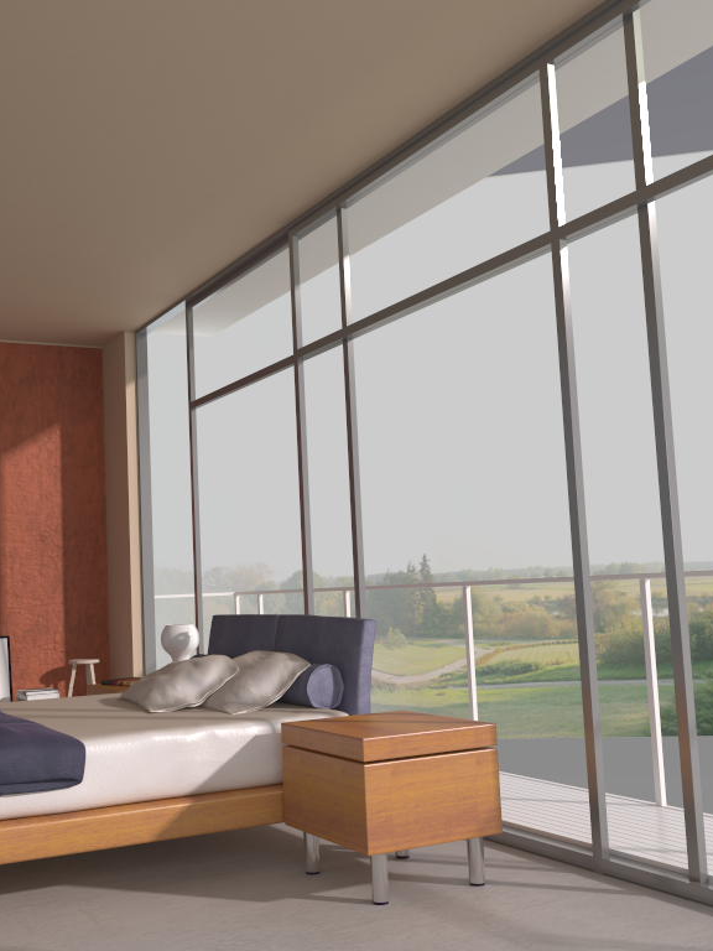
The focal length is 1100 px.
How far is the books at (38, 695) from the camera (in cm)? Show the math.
Edge pixels: (16, 696), (59, 693)
Physical size ≈ 32.3 cm
Apparent size = sqrt((59 - 16)^2 + (696 - 693)^2) = 43 px
Distance = focal length * physical size / apparent size = 1100 * 32.3 / 43 = 826.3 cm
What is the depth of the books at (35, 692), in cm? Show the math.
Edge pixels: (16, 695), (59, 692)
Physical size ≈ 32.4 cm
Apparent size = sqrt((59 - 16)^2 + (695 - 692)^2) = 43 px
Distance = focal length * physical size / apparent size = 1100 * 32.4 / 43 = 828.8 cm
